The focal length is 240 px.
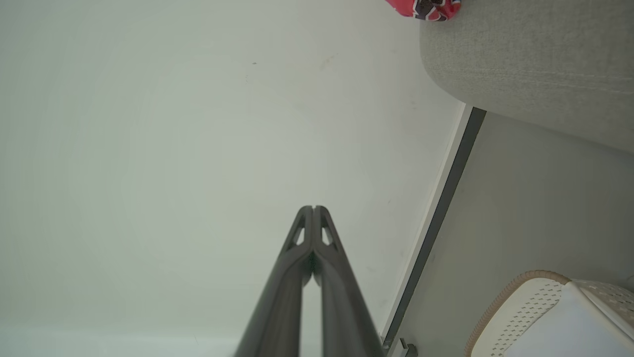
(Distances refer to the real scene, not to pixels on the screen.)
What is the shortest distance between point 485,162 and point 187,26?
30.75 inches

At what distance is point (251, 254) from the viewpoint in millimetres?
802

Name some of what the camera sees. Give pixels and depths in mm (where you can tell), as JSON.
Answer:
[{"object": "clothing", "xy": [423, 8]}, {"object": "seat", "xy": [535, 59], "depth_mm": 172}]

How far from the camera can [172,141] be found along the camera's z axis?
0.61m

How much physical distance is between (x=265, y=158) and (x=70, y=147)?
494 millimetres

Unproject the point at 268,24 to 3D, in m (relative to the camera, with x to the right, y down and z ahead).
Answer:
(-0.102, -0.369, 0.509)

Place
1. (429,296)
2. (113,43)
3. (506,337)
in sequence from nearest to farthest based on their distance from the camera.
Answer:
(506,337) < (113,43) < (429,296)

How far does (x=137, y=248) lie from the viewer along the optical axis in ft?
2.47

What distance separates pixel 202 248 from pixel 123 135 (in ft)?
1.26

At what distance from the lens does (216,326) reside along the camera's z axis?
3.157ft

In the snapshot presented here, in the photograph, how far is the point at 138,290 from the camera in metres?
0.84

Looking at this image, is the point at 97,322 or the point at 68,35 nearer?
the point at 68,35

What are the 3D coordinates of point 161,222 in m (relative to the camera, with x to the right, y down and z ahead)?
(-0.462, 0.075, 0.718)

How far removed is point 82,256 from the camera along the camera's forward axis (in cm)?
74.8

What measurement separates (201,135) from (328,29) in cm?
38.9

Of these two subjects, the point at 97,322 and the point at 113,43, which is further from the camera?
the point at 97,322

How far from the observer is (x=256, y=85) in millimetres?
565

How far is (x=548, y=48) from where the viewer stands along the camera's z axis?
0.16m
